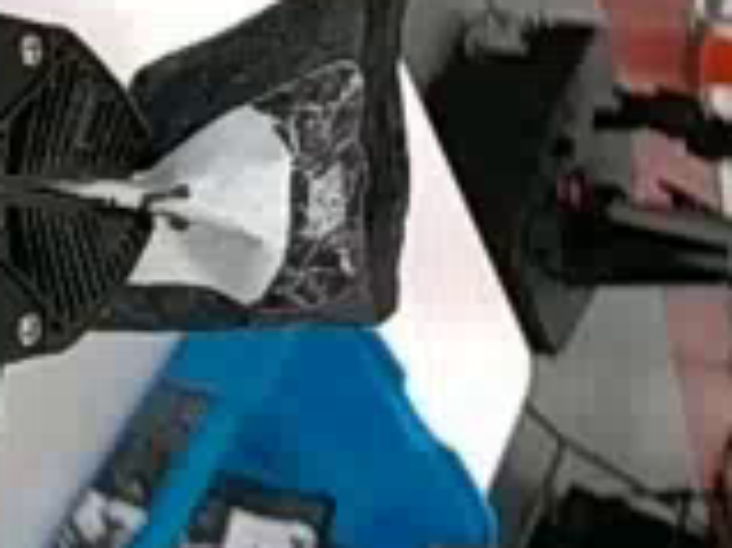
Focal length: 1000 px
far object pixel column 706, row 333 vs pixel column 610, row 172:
pixel column 706, row 333
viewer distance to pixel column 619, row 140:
2.20 meters
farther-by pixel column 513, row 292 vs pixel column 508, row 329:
1.11 meters
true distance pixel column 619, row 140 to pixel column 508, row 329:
1.47 meters
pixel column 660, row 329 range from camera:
4.24 meters
